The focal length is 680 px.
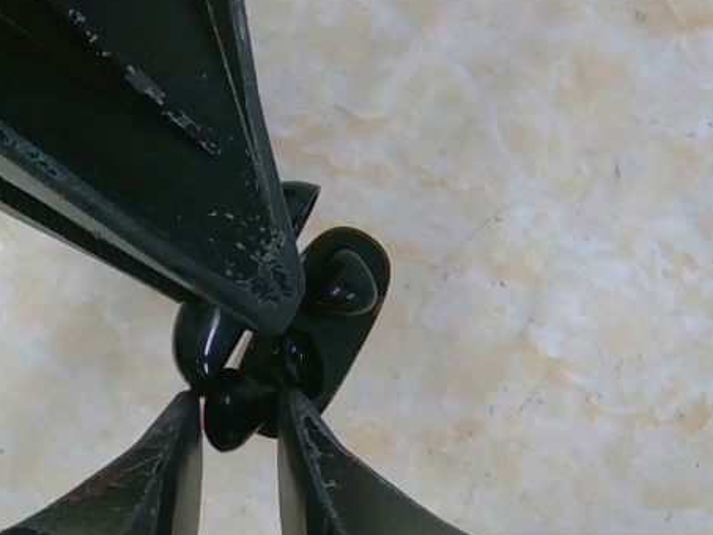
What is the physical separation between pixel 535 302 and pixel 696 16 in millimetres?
178

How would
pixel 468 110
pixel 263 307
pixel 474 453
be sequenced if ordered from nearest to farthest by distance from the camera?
1. pixel 263 307
2. pixel 474 453
3. pixel 468 110

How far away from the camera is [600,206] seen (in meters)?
0.360

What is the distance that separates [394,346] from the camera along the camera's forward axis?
32.9 centimetres

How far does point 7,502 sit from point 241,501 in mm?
107

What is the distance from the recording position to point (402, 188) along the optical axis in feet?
1.125

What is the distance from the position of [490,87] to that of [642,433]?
18.5cm

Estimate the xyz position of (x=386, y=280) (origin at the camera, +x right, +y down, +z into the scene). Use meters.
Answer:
(0.006, 0.003, 0.165)

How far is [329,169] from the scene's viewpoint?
338 millimetres

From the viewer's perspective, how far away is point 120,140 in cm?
11.2

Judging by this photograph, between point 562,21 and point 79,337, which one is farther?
point 562,21

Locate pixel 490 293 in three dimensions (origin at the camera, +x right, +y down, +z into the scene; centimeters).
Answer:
(6.3, 1.3, 34.2)

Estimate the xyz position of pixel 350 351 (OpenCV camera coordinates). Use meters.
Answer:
(-0.002, 0.020, 0.159)

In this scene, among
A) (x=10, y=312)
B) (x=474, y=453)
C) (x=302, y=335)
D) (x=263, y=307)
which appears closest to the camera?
(x=263, y=307)

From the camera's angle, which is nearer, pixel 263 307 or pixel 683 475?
pixel 263 307

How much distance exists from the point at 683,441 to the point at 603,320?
0.069m

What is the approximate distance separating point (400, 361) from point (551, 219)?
104mm

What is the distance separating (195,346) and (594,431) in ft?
0.846

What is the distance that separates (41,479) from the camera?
0.288m

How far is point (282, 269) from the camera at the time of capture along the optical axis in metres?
0.134

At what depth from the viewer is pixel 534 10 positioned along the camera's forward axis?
0.373m

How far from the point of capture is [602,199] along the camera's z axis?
361mm

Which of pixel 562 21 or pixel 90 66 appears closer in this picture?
pixel 90 66
